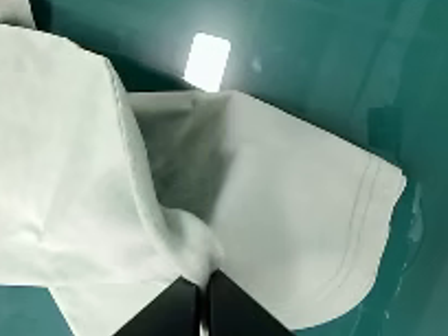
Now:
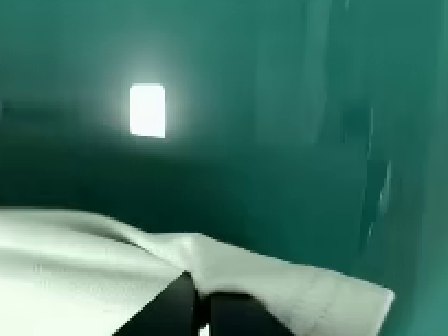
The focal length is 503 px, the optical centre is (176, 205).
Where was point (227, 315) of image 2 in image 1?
on the gripper
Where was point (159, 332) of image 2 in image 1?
on the gripper
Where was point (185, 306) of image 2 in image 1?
on the gripper
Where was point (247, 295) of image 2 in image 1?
on the gripper
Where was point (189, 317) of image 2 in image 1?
on the gripper
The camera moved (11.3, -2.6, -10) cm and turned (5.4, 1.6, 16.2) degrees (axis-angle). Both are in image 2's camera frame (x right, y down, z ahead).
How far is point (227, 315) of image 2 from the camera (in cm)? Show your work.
Same point in image 1: it moves with the camera, so can't triangulate
Depth by eye: about 13.4 cm
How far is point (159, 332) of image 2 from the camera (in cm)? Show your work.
Same point in image 1: it moves with the camera, so can't triangulate
Depth by eye: about 11.7 cm
